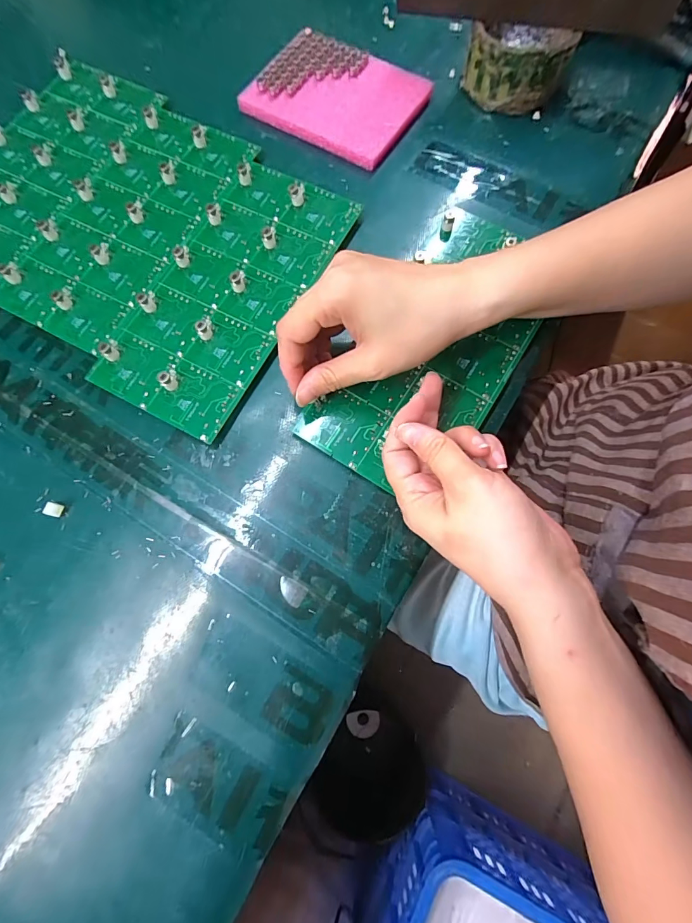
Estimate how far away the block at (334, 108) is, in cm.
35.0
